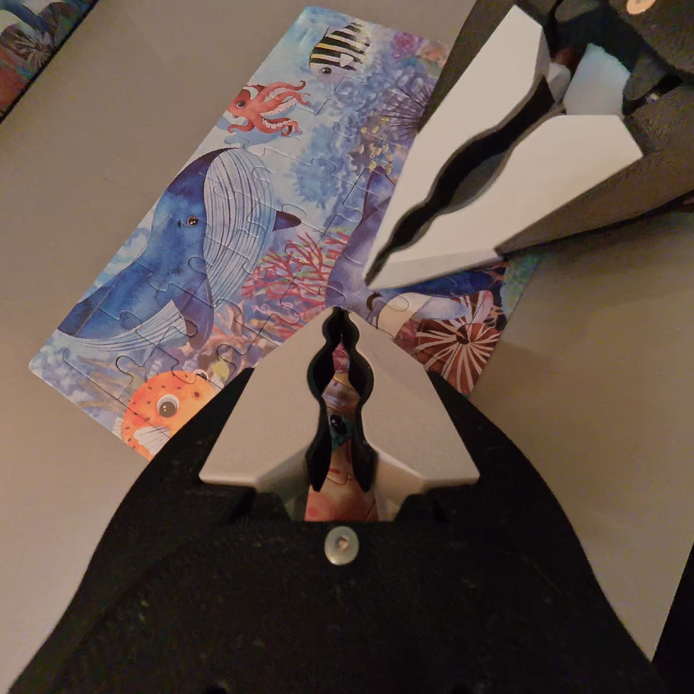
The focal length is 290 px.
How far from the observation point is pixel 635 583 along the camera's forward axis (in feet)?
0.385

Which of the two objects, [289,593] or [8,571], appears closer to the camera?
[289,593]

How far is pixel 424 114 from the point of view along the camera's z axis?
0.381 feet

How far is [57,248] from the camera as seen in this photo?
183 mm

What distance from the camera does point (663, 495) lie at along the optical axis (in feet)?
0.404

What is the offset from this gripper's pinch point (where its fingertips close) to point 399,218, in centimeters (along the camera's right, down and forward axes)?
(2.3, -4.3, -2.4)

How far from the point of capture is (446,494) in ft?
0.205

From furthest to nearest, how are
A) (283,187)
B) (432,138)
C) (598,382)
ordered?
(283,187) > (598,382) > (432,138)

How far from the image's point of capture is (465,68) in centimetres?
10.4

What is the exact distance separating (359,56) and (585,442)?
0.860 feet

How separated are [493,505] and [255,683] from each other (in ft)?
0.162

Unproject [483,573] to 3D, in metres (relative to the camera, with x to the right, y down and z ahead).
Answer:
(0.022, 0.037, 0.047)

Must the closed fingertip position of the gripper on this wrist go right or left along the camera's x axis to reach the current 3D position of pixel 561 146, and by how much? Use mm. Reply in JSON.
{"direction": "right", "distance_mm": 66}

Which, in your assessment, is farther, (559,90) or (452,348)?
(452,348)

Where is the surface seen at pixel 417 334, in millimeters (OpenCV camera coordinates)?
(36, -7, 148)

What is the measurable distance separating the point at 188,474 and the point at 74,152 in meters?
0.259

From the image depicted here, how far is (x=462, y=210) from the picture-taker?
4.43 inches

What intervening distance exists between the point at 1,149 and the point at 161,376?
0.220 meters

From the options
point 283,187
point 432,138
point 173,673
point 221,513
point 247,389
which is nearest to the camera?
point 173,673

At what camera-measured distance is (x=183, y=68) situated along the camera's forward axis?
207 millimetres

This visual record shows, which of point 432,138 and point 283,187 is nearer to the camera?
point 432,138

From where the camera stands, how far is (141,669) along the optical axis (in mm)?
38

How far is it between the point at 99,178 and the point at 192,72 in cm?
10.0

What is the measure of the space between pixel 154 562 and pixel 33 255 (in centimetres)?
23.0

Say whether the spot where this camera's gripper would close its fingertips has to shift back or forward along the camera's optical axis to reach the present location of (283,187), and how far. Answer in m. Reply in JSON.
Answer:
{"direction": "forward", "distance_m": 0.024}

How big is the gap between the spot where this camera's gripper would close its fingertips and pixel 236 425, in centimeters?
8.8

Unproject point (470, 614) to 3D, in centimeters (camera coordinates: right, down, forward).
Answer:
(1.8, 3.9, 4.3)
